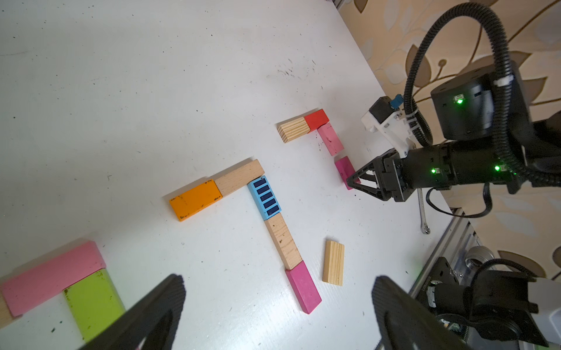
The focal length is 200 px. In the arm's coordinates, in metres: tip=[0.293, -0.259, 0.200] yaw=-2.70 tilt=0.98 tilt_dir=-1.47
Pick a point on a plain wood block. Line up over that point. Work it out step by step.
Plain wood block: at (292, 130)
Going straight down, the gripper lands at: (214, 275)
Gap right in the image ≈ 0.104 m
Gap up in the image ≈ 0.223 m
Image right, in the arm's axes = (cos(yaw), sin(yaw)) = (cos(-2.70), sin(-2.70)) = (-0.904, -0.427)
Image up, in the arm's axes = (-sin(yaw), cos(yaw)) = (0.427, -0.904)
Move = gap right × image right + gap up × image up = 0.104 × (-0.904, -0.427) + 0.223 × (0.427, -0.904) = (0.001, -0.246) m
Goal = tip + move = (0.293, -0.259) + (0.001, -0.246) = (0.294, -0.505) m
Distance to move = √(0.001² + (-0.246)²) = 0.246 m
Lined up before moving (within 0.02 m)? 0.246 ≥ 0.02, so no
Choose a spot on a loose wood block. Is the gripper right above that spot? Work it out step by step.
Loose wood block: at (333, 263)
Going straight down, the gripper lands at: (214, 275)
Gap right in the image ≈ 0.185 m
Gap up in the image ≈ 0.015 m
Image right, in the arm's axes = (cos(yaw), sin(yaw)) = (cos(-2.70), sin(-2.70)) = (-0.904, -0.427)
Image up, in the arm's axes = (-sin(yaw), cos(yaw)) = (0.427, -0.904)
Move = gap right × image right + gap up × image up = 0.185 × (-0.904, -0.427) + 0.015 × (0.427, -0.904) = (-0.161, -0.093) m
Goal = tip + move = (0.293, -0.259) + (-0.161, -0.093) = (0.132, -0.352) m
Distance to move = √((-0.161)² + (-0.093)²) = 0.186 m
Lined up (within 0.02 m)? 0.186 ≥ 0.02, so no
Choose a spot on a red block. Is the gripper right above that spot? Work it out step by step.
Red block: at (316, 120)
Going straight down, the gripper lands at: (214, 275)
Gap right in the image ≈ 0.158 m
Gap up in the image ≈ 0.262 m
Image right, in the arm's axes = (cos(yaw), sin(yaw)) = (cos(-2.70), sin(-2.70)) = (-0.904, -0.427)
Image up, in the arm's axes = (-sin(yaw), cos(yaw)) = (0.427, -0.904)
Move = gap right × image right + gap up × image up = 0.158 × (-0.904, -0.427) + 0.262 × (0.427, -0.904) = (-0.031, -0.304) m
Goal = tip + move = (0.293, -0.259) + (-0.031, -0.304) = (0.262, -0.563) m
Distance to move = √((-0.031)² + (-0.304)²) = 0.306 m
Lined up (within 0.02 m)? 0.306 ≥ 0.02, so no
